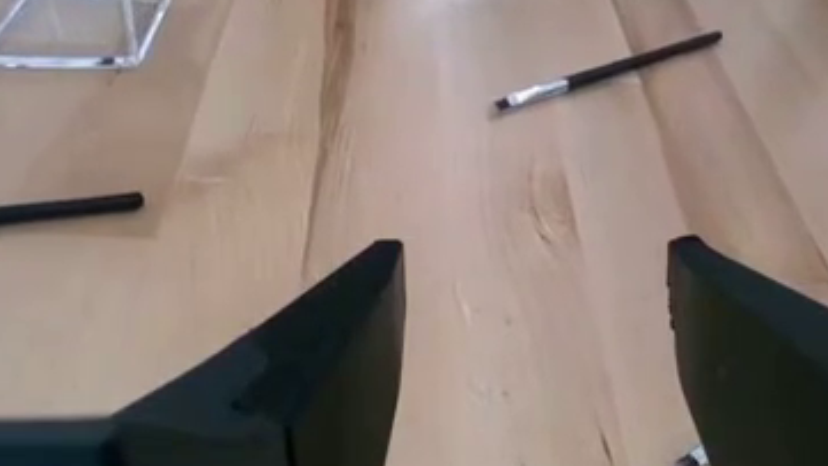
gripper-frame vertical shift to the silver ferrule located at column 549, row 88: 2.9 cm down
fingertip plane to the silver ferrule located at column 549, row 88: 21.2 cm
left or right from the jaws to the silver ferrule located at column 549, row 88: Right
